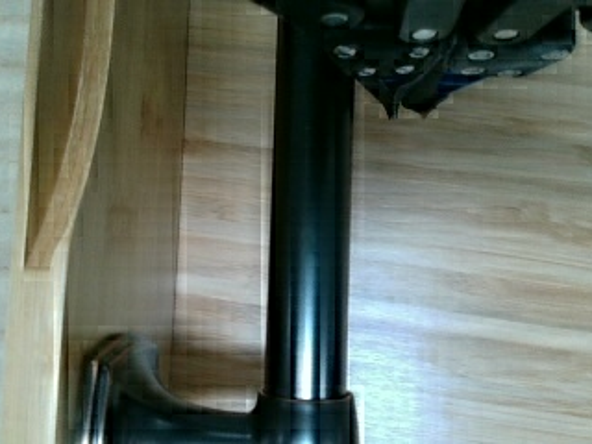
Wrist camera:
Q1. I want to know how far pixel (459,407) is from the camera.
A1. Approx. 0.197 meters

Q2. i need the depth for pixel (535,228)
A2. Approx. 0.200 meters

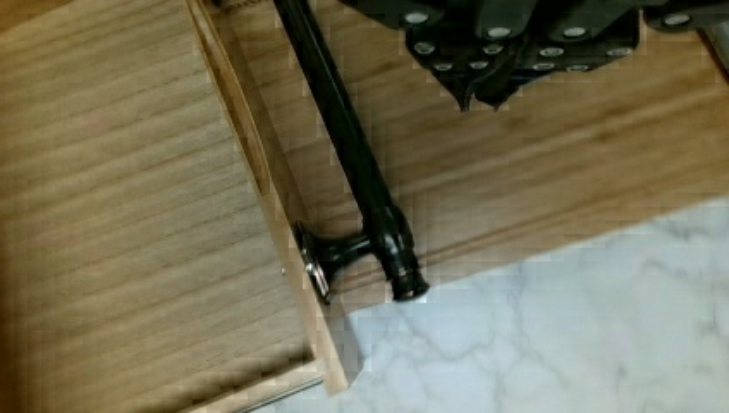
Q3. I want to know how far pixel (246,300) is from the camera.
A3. Approx. 0.379 meters

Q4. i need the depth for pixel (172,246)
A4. Approx. 0.391 meters

